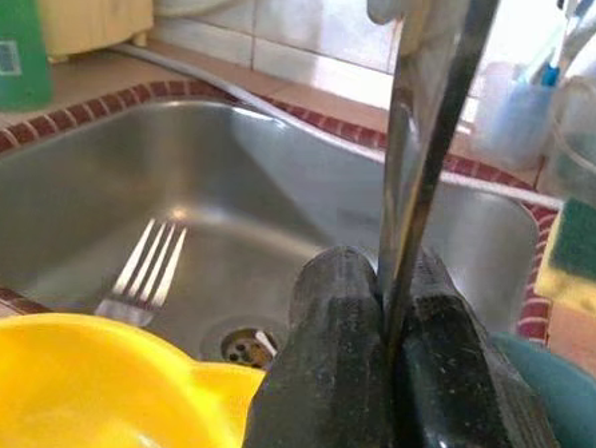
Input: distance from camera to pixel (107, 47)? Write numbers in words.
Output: six hundred three millimetres
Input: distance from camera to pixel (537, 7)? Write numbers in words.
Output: four hundred sixty-nine millimetres
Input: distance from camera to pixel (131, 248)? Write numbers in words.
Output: five hundred seventy-three millimetres
